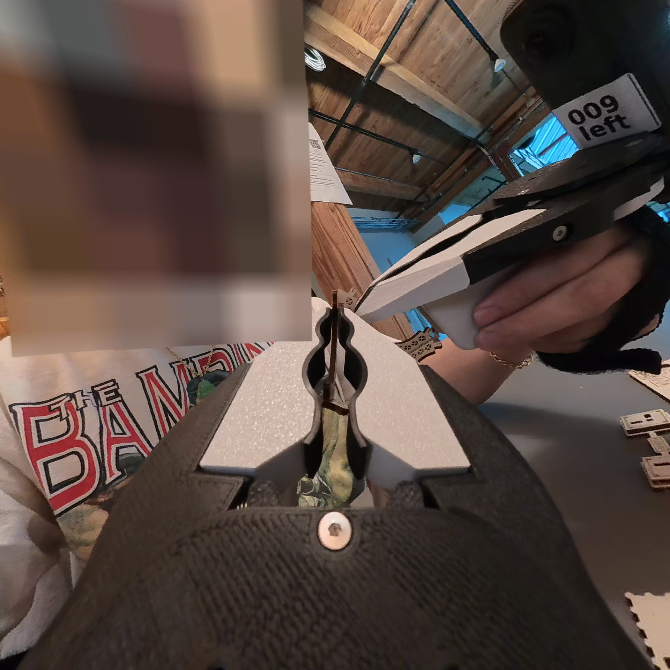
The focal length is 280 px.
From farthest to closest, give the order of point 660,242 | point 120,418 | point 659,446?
point 120,418 → point 659,446 → point 660,242

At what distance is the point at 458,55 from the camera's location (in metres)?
3.136

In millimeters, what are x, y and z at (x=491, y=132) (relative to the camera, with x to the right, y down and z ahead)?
(2446, -3153, 4383)

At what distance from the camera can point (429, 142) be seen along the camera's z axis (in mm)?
4217

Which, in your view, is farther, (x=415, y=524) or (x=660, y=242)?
(x=660, y=242)

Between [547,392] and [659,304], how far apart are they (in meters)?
0.220

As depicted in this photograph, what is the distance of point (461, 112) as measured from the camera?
12.024 feet

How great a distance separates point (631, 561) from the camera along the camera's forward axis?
0.117 metres

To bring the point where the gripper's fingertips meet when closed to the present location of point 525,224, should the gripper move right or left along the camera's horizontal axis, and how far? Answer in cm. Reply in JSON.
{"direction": "right", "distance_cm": 8.2}

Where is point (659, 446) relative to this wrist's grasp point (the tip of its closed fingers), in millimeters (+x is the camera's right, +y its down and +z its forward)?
(191, 80, 13)

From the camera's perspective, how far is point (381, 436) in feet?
0.231

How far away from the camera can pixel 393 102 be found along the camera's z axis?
10.844ft

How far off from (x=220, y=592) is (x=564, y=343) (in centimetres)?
20.1

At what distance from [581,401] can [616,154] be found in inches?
9.15

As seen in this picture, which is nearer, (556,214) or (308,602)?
(308,602)

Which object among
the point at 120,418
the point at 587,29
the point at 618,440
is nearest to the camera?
the point at 587,29

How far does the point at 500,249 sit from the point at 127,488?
147 millimetres

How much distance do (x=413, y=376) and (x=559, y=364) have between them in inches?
6.03

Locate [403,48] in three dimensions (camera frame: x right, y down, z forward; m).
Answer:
(0.684, -2.840, 2.788)

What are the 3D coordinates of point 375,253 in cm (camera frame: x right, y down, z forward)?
(67.4, -135.7, 466.2)

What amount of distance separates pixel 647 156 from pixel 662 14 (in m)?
0.050

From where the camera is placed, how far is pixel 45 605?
213 millimetres

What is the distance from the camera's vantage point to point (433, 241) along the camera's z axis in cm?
17.4

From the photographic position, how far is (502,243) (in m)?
0.119

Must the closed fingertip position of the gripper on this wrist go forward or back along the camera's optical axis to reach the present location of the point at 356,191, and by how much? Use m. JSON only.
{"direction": "forward", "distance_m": 4.002}

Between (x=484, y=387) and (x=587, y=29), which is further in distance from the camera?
(x=484, y=387)

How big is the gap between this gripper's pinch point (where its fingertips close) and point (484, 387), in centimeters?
22.0
